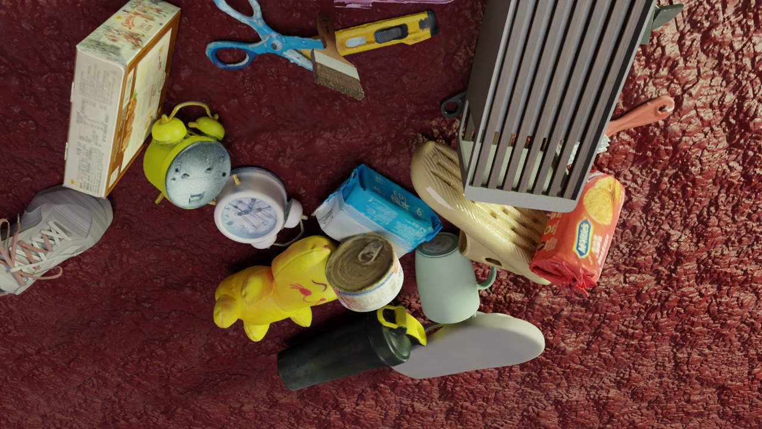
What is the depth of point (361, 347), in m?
0.775
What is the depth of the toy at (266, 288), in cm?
73.1
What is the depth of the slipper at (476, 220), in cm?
68.2
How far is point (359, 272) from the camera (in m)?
0.622
